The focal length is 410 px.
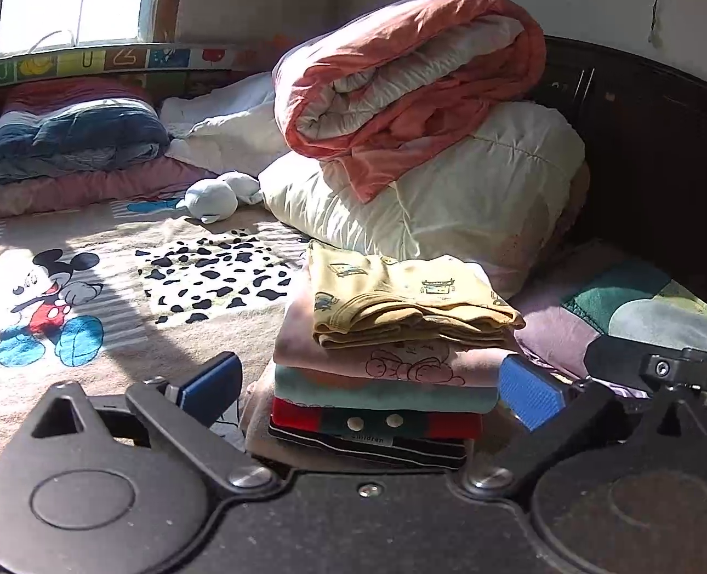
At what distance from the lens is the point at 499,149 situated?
2.137ft

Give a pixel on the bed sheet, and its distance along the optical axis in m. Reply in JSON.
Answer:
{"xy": [52, 304], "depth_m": 0.536}

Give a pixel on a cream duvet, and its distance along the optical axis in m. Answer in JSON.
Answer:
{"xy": [457, 206], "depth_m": 0.649}

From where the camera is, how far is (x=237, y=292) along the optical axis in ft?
2.157

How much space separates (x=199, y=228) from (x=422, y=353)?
2.269 feet

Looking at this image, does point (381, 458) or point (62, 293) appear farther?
point (62, 293)

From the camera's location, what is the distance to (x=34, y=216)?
789 mm

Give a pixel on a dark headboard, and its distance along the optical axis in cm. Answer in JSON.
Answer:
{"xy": [688, 173], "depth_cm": 63.2}

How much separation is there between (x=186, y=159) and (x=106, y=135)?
0.827 feet

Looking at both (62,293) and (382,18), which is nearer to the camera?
(62,293)

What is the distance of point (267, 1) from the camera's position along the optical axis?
1.329 metres

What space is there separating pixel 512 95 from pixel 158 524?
2.745ft

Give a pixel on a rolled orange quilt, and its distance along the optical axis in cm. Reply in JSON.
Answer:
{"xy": [403, 74], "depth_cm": 68.4}

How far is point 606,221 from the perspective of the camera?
78.3cm

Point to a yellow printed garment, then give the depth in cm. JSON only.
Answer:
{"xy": [403, 299], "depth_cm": 35.1}

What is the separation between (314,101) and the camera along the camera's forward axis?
697 millimetres

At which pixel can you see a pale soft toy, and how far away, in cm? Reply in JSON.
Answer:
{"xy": [216, 197], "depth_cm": 87.4}

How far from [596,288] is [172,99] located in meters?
1.405

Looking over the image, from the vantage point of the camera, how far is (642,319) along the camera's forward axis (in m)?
0.328

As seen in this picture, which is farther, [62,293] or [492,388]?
[62,293]

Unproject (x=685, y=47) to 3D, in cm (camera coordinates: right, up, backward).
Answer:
(76.9, 54.6, -58.4)

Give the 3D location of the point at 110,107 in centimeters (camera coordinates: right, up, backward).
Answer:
(-69.5, 49.2, -92.5)

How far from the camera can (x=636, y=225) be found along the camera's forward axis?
2.402ft
